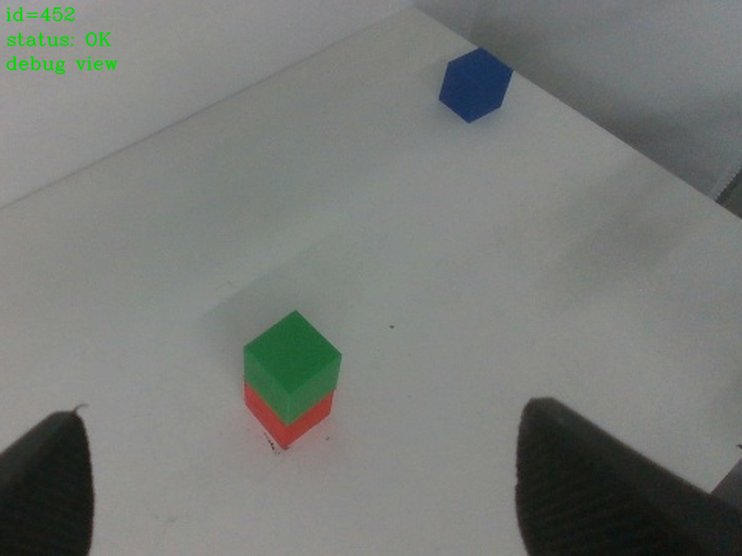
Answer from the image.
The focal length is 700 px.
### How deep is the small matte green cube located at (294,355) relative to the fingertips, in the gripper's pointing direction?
13.1 in.

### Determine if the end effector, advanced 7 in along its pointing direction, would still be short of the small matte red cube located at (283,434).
Yes.

